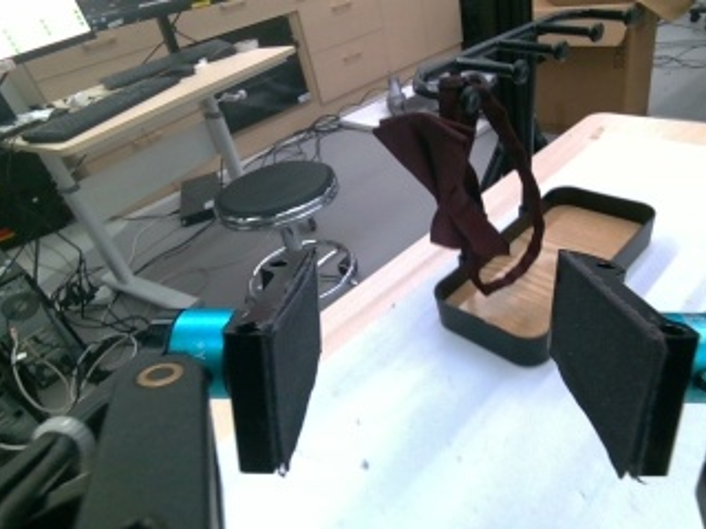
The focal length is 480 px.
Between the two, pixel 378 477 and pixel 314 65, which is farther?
pixel 314 65

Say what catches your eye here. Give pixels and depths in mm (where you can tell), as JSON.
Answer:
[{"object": "tray", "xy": [585, 217], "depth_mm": 436}, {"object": "maroon band", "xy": [453, 184]}]

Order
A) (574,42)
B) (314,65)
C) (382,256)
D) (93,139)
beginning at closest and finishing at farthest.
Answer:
(93,139) → (382,256) → (574,42) → (314,65)

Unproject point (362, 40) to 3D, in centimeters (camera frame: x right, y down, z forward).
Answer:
(6.4, -132.6, 282.9)

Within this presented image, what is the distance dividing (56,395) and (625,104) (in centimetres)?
211.4

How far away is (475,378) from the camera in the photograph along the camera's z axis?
333mm

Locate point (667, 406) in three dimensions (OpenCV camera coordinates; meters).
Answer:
(0.047, 0.021, 0.067)

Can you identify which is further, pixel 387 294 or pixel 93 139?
pixel 93 139

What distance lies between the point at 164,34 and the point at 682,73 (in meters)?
2.398

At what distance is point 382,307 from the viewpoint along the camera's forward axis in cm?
42.0

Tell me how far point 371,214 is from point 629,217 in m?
1.449

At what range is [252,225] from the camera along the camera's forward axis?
1130 millimetres

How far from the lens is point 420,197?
1866 mm

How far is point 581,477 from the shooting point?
259 millimetres

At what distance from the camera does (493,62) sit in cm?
28.3

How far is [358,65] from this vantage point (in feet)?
9.396

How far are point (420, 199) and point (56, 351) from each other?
1286 mm

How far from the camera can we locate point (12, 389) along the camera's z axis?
1.237 metres
